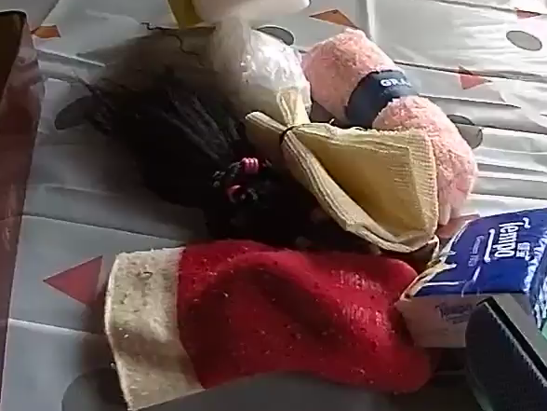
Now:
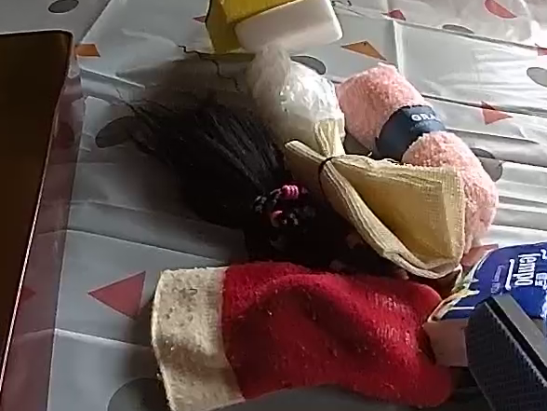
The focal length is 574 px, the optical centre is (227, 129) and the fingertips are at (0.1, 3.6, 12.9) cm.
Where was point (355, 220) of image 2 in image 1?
[318, 192]
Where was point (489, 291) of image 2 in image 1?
[466, 265]
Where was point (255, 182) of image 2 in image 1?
[213, 157]
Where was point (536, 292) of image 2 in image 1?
[517, 263]
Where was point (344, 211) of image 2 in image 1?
[306, 182]
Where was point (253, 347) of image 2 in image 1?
[210, 332]
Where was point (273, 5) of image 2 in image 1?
out of view
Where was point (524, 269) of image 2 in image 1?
[505, 239]
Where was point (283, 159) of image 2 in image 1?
[244, 132]
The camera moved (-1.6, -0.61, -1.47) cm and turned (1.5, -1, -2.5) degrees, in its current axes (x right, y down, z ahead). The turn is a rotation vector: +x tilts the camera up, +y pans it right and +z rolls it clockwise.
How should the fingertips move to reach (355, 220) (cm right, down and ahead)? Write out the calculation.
In image 1: (318, 192)
Lens distortion: too large to triangulate
Depth ≈ 22.8 cm
Right of the camera = (x - centre x) * depth / focal length = (355 - 227) * 22.8 / 574 = 5.1 cm
Down from the camera = (y - centre y) * depth / focal length = (220 - 129) * 22.8 / 574 = 3.6 cm
From the fingertips = (right, down, depth) - fingertips = (5.1, 3.6, 22.8) - (0.1, 3.6, 12.9) = (5.0, 0.0, 9.9) cm
Between the fingers? no
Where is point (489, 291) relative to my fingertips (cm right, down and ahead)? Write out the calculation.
In image 1: (466, 265)
Lens distortion: too large to triangulate
Depth ≈ 20.6 cm
Right of the camera ≈ 10.5 cm
Down from the camera ≈ 6.5 cm
From the fingertips = (right, down, depth) - fingertips = (10.5, 6.5, 20.6) - (0.1, 3.6, 12.9) = (10.4, 2.9, 7.7) cm
Between the fingers? no
